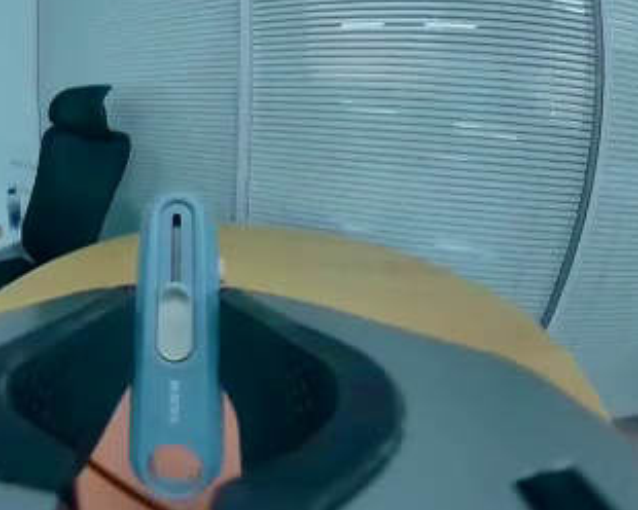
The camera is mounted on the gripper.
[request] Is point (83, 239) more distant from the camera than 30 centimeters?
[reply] yep
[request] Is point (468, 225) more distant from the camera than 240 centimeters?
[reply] nope
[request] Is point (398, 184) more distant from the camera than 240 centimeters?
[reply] nope
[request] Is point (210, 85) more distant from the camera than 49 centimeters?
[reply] yep
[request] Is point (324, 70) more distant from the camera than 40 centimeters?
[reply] yep
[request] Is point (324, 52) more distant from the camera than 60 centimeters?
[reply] yep
